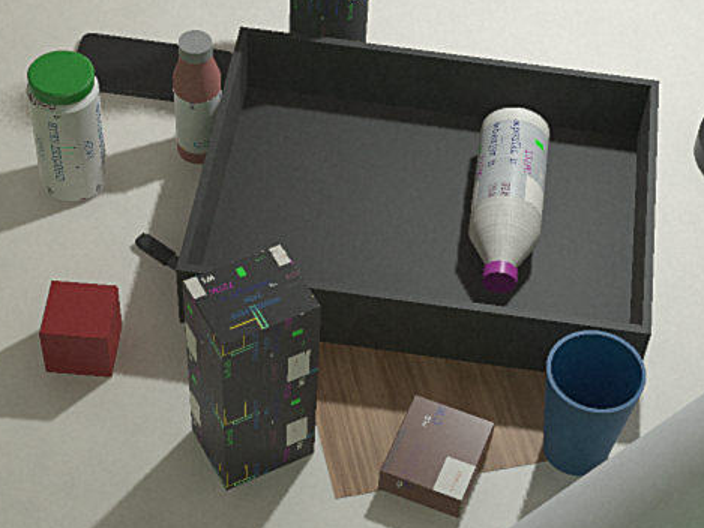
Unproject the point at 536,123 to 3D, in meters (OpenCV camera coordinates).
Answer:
(0.171, -0.130, 1.522)

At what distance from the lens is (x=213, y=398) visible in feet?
4.119

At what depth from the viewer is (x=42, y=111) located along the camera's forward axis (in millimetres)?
1425

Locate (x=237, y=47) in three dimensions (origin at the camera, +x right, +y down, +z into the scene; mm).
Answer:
(-107, -204, 1549)

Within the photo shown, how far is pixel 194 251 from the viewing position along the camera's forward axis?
1.419 m

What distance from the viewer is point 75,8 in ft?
5.516

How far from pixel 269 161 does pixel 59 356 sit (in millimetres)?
300

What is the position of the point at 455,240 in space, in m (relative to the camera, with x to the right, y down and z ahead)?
(0.095, -0.021, 1.506)

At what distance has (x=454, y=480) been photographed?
1316mm

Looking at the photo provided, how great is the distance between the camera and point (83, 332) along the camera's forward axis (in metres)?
1.359

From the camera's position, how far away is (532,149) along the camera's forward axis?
1.500 metres

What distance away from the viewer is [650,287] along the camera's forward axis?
1390 millimetres

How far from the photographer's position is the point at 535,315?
136.5 centimetres
